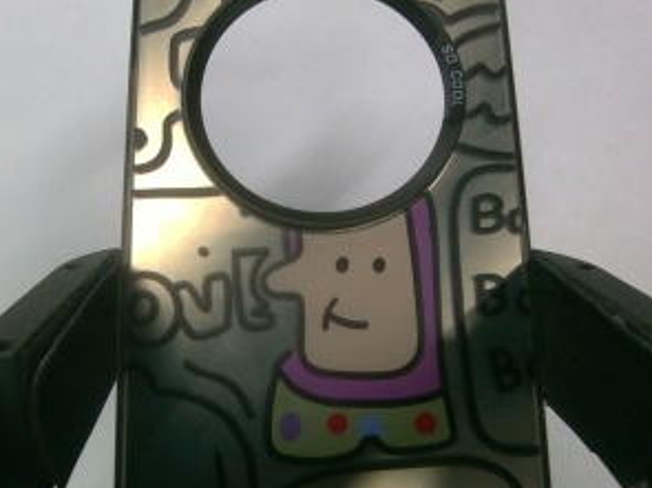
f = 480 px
depth to the case at (326, 312) (cm) ... 8.2
proximity winner pixel (200, 261) vs pixel (5, 232) ... pixel (200, 261)
pixel (608, 162) or pixel (458, 347) farther away ... pixel (608, 162)
estimated depth of pixel (372, 407) (cm) ... 8.2
camera depth of pixel (447, 142) (cm) ... 9.0
Euclidean pixel (372, 407)–the case at (326, 312) (cm) ... 1.8
range to pixel (480, 109) (cm) ... 9.2
